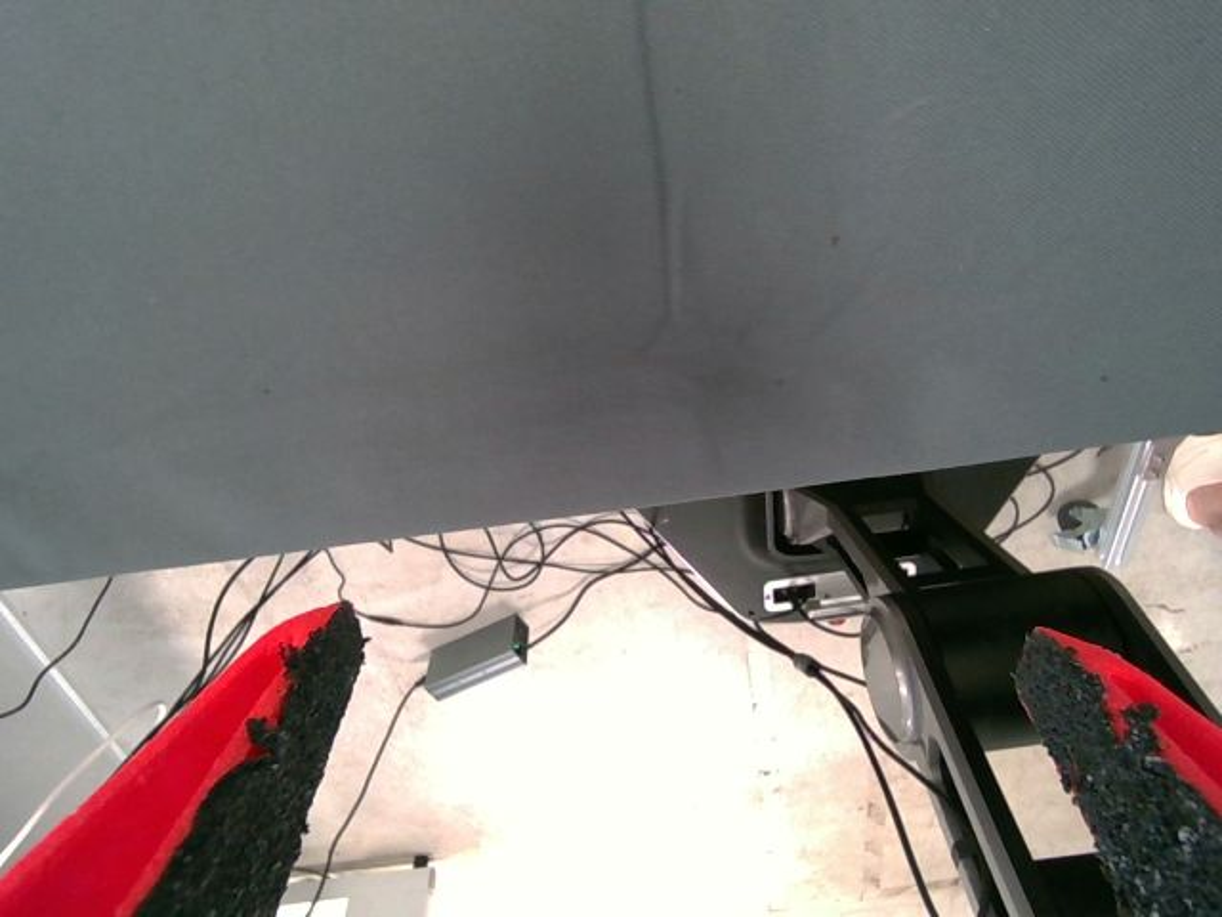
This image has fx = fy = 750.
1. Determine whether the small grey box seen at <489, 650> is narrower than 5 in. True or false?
True.
